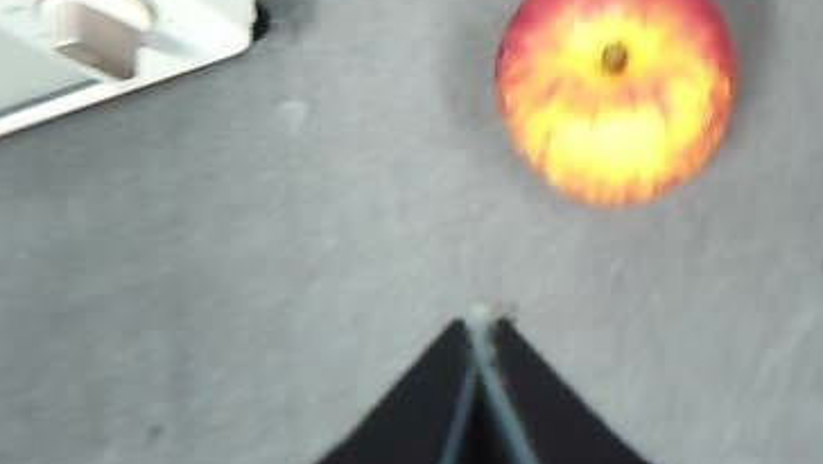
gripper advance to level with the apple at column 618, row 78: 0.168 m
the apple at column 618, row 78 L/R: Right
